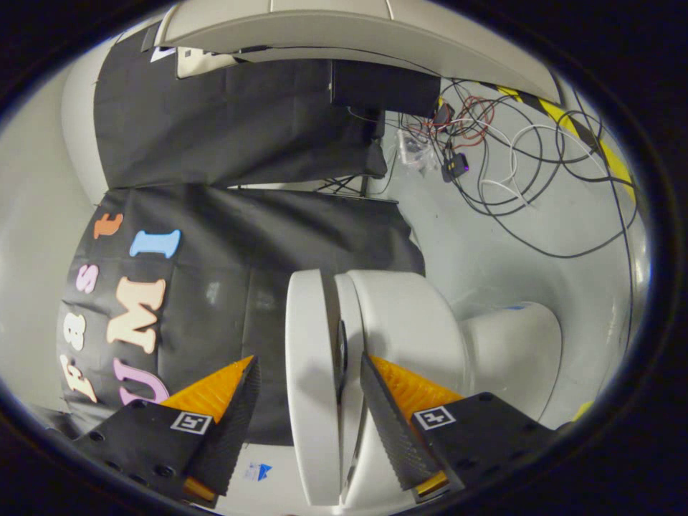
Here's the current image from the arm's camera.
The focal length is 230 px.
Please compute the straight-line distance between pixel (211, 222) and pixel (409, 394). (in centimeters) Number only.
111
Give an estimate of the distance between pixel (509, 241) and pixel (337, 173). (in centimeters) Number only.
104
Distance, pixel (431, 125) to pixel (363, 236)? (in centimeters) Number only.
61
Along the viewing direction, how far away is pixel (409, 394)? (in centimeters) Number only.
9
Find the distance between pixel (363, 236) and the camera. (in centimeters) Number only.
104
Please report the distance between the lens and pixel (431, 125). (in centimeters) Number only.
64
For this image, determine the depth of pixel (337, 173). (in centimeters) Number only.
124
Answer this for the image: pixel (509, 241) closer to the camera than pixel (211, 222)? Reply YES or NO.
YES.
